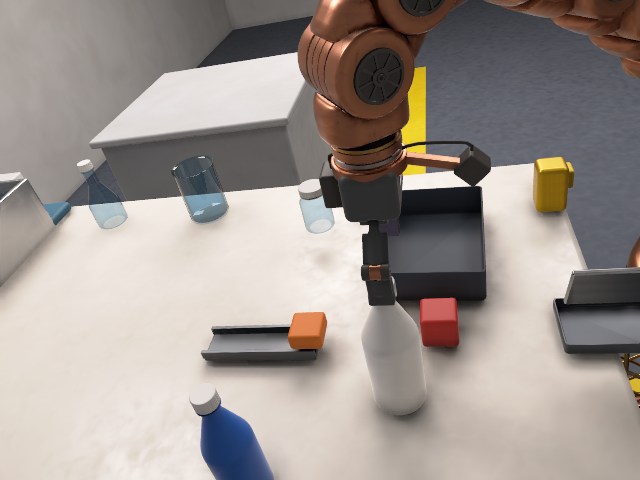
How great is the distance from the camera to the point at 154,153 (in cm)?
193.0

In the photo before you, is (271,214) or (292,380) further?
(271,214)

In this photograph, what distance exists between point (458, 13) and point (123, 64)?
3.303m

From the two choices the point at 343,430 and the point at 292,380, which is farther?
the point at 292,380

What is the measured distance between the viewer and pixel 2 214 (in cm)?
113.2

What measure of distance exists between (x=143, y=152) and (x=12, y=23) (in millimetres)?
2118

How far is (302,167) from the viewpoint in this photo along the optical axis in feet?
6.427

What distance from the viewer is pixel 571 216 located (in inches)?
94.56

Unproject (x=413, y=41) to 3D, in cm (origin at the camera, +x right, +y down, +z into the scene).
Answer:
(7.1, -15.1, 39.9)

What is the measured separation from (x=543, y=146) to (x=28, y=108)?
10.378 ft

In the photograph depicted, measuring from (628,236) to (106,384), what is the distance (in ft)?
7.114

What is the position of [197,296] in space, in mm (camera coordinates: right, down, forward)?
(-223, 103, 954)

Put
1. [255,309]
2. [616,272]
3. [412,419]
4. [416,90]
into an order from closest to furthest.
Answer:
[616,272]
[412,419]
[255,309]
[416,90]

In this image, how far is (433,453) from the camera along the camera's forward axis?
62.3 centimetres

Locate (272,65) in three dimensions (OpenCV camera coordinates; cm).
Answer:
(-20.2, -74.2, 223.3)

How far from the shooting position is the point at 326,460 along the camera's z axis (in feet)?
2.111

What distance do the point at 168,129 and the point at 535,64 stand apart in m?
3.080

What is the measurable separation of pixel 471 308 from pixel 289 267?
0.338m

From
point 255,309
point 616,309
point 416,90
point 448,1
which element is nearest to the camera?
point 448,1

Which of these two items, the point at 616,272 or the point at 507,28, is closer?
the point at 616,272

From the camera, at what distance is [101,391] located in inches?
31.99

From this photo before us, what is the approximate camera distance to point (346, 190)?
46.2 centimetres

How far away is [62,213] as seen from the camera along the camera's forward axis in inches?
51.44
